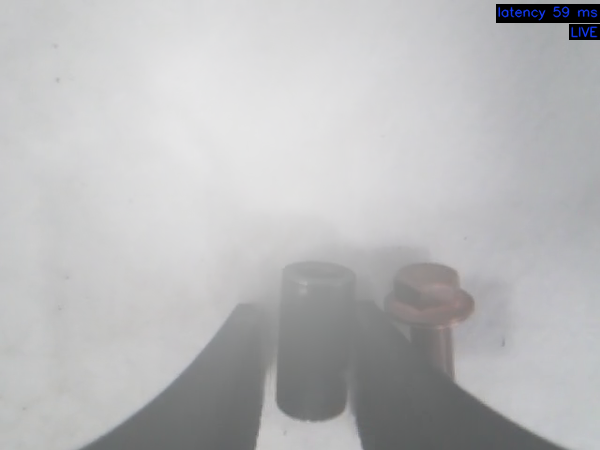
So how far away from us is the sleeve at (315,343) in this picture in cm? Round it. 10 centimetres
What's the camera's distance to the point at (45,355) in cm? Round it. 12 centimetres
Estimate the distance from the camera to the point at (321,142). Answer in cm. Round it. 11 centimetres
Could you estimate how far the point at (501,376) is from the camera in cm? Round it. 12 centimetres
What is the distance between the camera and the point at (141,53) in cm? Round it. 11 centimetres
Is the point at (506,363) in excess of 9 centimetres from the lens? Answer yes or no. Yes
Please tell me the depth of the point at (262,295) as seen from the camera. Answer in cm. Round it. 12 centimetres
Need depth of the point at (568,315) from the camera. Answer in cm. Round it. 12 centimetres
